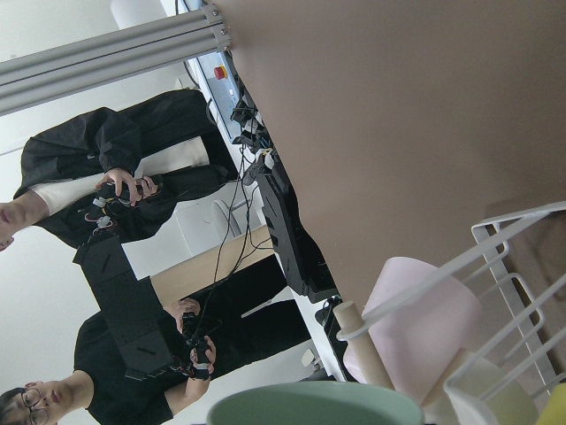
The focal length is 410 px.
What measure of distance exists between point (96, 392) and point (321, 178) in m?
1.351

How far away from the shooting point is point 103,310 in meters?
1.138

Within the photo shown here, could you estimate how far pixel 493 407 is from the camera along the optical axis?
0.842 feet

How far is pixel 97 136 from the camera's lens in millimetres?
1379

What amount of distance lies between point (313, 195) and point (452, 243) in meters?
0.275

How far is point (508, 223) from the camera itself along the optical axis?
321 millimetres

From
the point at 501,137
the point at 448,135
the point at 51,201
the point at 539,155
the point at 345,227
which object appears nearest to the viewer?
the point at 539,155

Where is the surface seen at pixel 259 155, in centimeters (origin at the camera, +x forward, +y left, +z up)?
(88.4, 5.1, 12.8)

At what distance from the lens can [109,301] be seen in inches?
45.03

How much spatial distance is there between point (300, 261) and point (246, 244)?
538mm

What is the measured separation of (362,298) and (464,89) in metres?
0.394

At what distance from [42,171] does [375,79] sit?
1.323 m

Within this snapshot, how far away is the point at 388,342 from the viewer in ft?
0.857

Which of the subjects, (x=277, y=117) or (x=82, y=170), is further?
(x=82, y=170)

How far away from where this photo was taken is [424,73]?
1.111 feet

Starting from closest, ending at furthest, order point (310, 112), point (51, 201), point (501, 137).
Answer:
1. point (501, 137)
2. point (310, 112)
3. point (51, 201)

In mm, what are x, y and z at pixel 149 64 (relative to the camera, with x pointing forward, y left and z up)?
(622, 202, 228)

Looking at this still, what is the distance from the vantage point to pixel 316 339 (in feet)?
4.505

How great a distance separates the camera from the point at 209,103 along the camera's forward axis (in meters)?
1.256

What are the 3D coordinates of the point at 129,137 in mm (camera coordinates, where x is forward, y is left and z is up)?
(1381, 517, 259)

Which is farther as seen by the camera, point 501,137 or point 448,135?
point 448,135

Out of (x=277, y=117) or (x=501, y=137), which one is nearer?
(x=501, y=137)

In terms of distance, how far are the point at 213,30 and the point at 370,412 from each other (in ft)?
2.030
